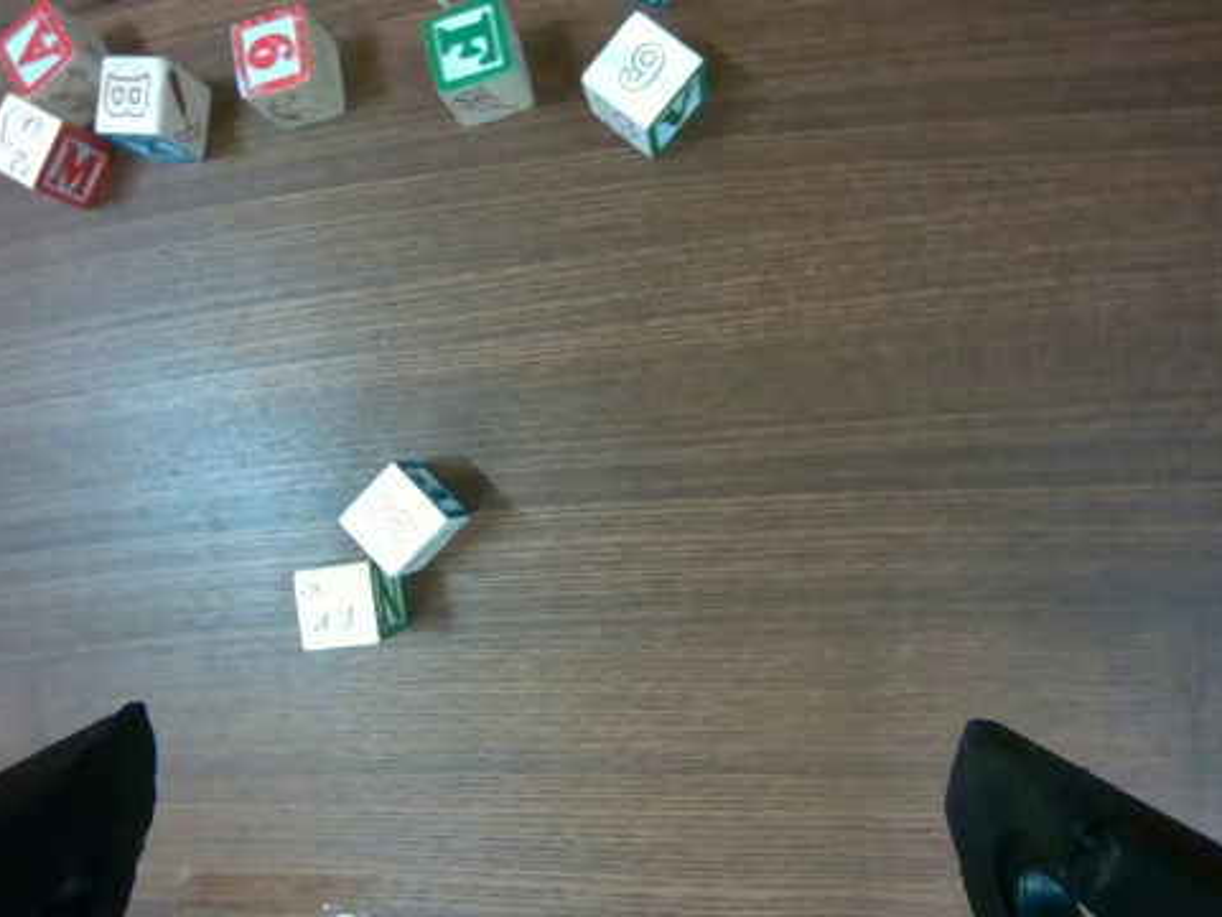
If each object's y is its pixel distance from the top edge of the image, which is nearer zero, the green-and-white cube near (x=347, y=597) or the lettered cube near (x=472, y=42)?
Answer:
the lettered cube
If the photo is flipped horizontally, on which side of the pale cube near (x=156, y=98) would the green-and-white cube near (x=347, y=597) appear: left or right?
Answer:
left
The green-and-white cube near (x=347, y=597) sits toward which compass direction, west or east, if this photo was taken with the camera level and looking south?
Answer:
east
Suppose the image is rotated 180 degrees. Which of the green-and-white cube near (x=347, y=597) or the lettered cube near (x=472, y=42) would end up nearer the bottom edge?
Answer:
the lettered cube
Which side of the pale cube near (x=156, y=98) is the inner side, facing the lettered cube near (x=472, y=42), in the image, left or right?
Answer:
right
